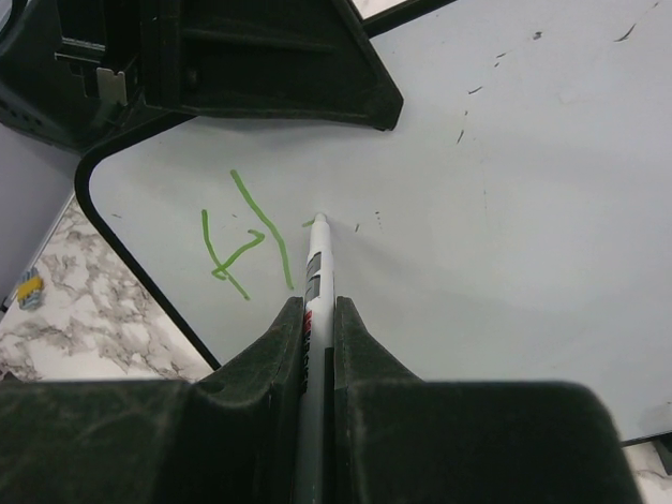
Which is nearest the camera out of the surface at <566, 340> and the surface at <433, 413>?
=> surface at <433, 413>
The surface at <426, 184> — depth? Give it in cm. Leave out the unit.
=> 17.5
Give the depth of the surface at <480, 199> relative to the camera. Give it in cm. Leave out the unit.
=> 17.9
